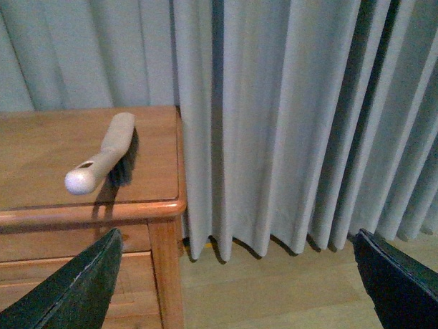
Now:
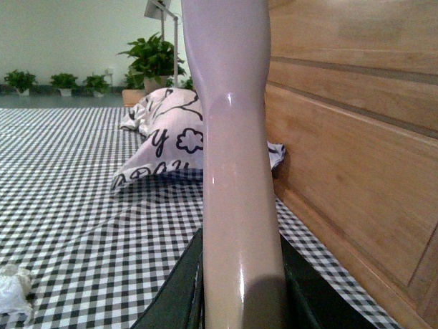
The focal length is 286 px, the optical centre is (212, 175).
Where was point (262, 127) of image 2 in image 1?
moved
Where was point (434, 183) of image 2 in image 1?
out of view
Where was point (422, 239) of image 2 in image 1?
out of view
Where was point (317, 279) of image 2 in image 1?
on the gripper
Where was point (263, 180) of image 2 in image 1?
moved
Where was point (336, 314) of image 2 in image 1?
on the gripper
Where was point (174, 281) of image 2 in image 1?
on the gripper
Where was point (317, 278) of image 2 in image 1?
on the gripper
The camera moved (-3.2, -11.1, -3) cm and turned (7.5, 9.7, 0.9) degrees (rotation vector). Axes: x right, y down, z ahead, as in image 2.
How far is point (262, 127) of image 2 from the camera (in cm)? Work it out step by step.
Match in image 1: it moved, so can't triangulate
Estimated depth ≈ 10.5 cm
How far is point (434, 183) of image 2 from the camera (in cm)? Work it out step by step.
Match in image 1: out of view, so can't triangulate
Estimated depth ≈ 35.8 cm
